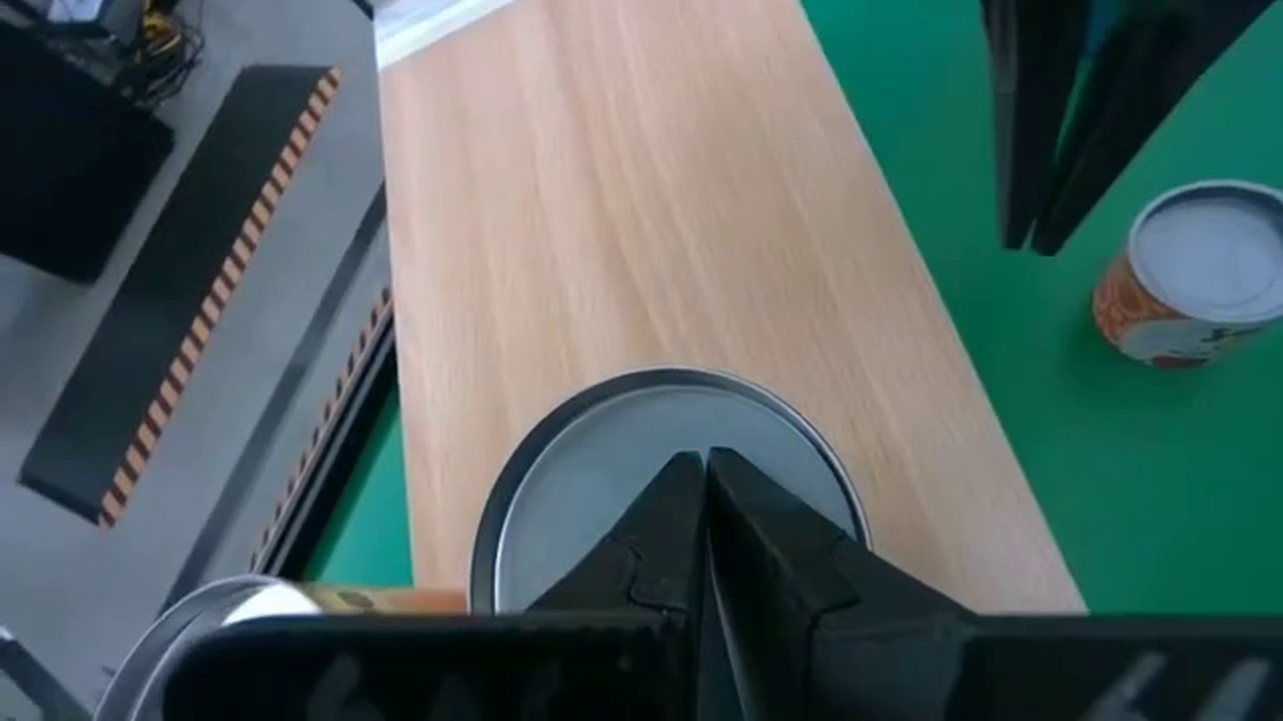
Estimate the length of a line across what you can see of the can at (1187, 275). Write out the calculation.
True span ≈ 7.8 cm
Edge pixels: (1187, 187), (1187, 367)
Apparent span = 367 - 187 = 180 px
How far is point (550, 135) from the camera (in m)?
0.264
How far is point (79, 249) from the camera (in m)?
2.006
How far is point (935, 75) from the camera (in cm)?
37.3
